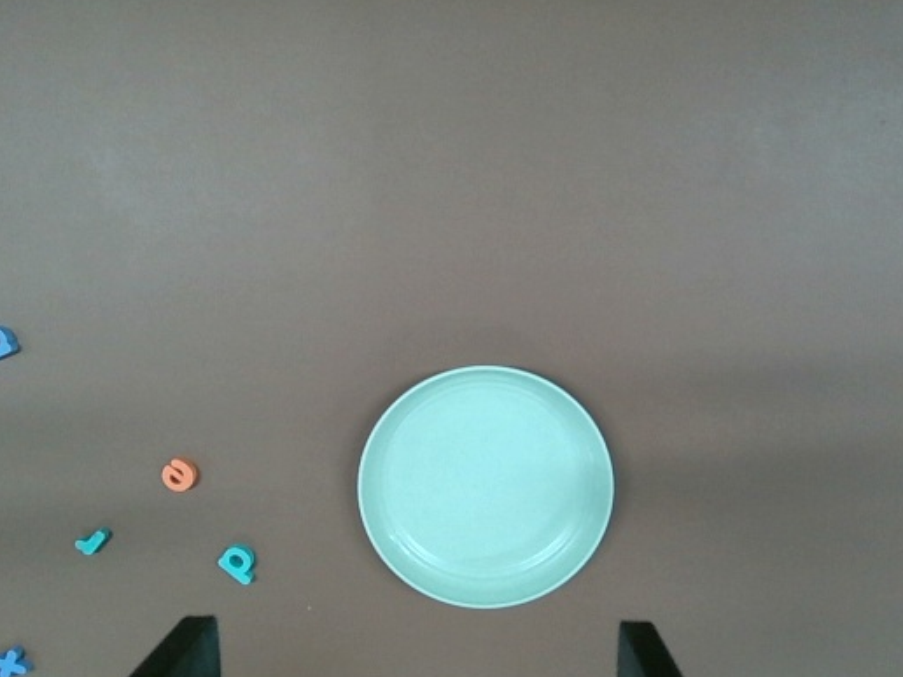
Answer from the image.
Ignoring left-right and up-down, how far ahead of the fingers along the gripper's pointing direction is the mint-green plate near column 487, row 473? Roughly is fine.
38 centimetres

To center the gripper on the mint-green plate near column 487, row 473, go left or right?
right

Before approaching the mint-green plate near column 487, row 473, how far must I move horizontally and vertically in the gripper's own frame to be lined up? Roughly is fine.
3 centimetres right, 5 centimetres down

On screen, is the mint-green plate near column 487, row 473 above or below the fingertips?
above

